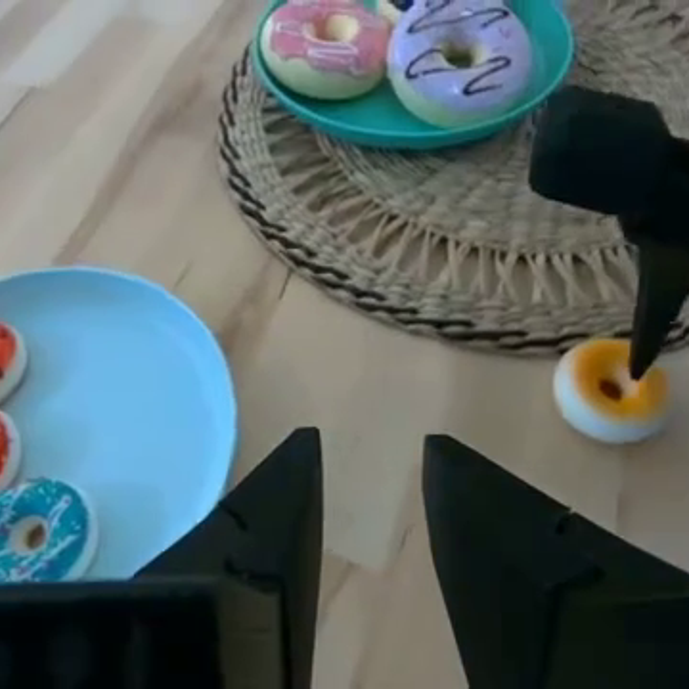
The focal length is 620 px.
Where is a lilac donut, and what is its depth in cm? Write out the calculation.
Position in the image: (460, 41)
Edges: (389, 64), (531, 64)
Span in the image = 531 - 389 = 142 px
Real span ≈ 8.2 cm
Distance = focal length * real span / span in the image = 620 * 8.2 / 142 = 35.8 cm
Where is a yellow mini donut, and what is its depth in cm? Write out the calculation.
Position in the image: (613, 404)
Edges: (554, 391), (666, 391)
Span in the image = 666 - 554 = 112 px
Real span ≈ 5.0 cm
Distance = focal length * real span / span in the image = 620 * 5.0 / 112 = 27.7 cm
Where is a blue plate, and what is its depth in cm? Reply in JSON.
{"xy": [119, 408], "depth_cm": 30.3}
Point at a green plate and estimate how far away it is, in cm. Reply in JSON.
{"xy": [366, 121], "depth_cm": 38.3}
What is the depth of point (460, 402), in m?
0.31
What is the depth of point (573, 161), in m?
0.21
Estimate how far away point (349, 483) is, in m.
0.28
